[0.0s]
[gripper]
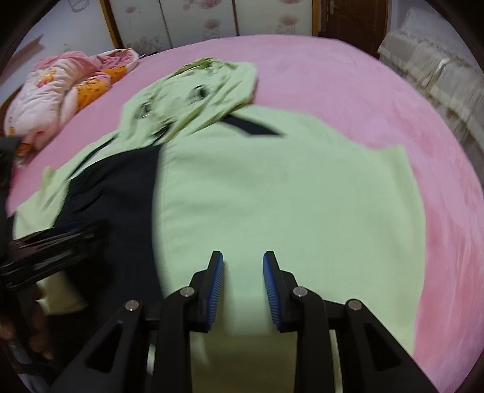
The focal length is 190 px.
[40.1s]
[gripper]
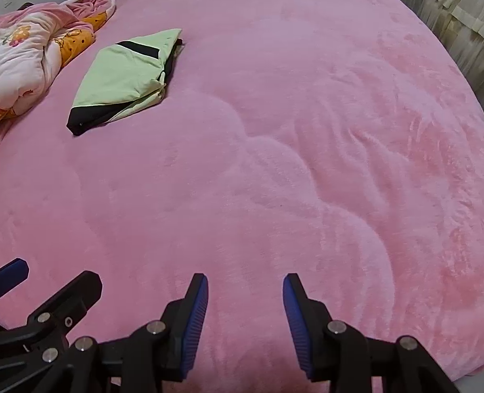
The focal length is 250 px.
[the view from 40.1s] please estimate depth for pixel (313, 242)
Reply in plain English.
It's about 12.1 in away.
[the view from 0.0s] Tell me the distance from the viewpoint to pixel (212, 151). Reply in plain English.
About 7.2 in from the camera.
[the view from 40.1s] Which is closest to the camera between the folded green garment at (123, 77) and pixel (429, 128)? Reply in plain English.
That would be pixel (429, 128).
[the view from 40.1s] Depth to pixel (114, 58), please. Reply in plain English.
Estimated at 21.1 in.
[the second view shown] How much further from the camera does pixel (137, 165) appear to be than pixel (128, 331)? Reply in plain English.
Just about 4.3 in.
